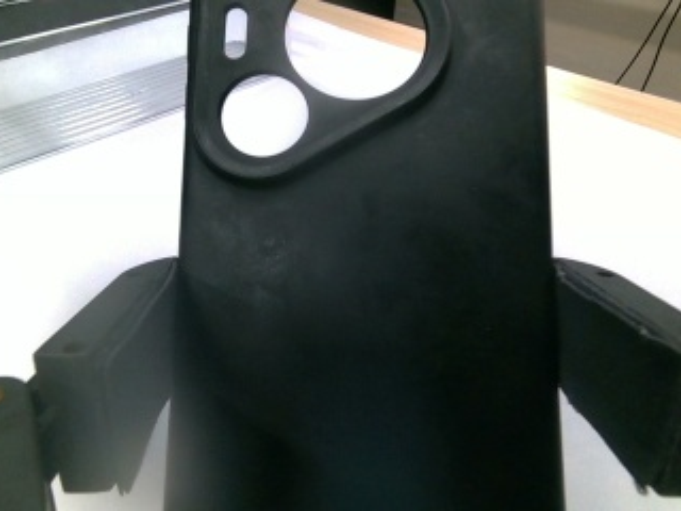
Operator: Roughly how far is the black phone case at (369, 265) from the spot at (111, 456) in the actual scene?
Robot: Approx. 49 millimeters.
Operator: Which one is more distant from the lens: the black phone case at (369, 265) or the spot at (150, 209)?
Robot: The spot at (150, 209).
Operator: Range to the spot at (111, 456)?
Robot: Approx. 62 millimeters.
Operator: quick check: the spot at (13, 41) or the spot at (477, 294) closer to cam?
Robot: The spot at (477, 294).
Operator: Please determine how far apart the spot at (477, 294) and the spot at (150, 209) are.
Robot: Approx. 225 millimeters.
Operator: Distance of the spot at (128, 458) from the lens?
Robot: Approx. 67 millimeters.
